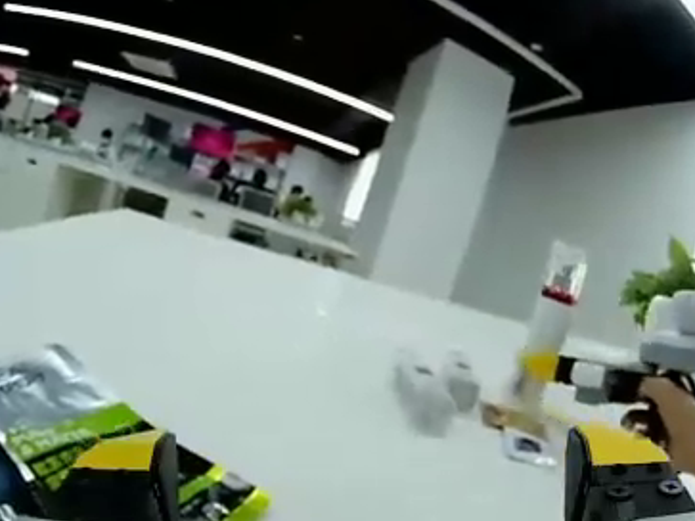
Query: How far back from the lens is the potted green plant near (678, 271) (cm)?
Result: Approx. 80.8 centimetres.
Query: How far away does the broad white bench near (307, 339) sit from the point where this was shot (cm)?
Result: Approx. 42.7 centimetres.
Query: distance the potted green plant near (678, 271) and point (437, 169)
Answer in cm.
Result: Approx. 232.9 centimetres.
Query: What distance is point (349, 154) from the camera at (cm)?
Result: Approx. 552.4 centimetres.
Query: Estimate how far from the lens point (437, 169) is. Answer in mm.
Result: Approx. 3012 millimetres.
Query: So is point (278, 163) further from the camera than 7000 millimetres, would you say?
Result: No.
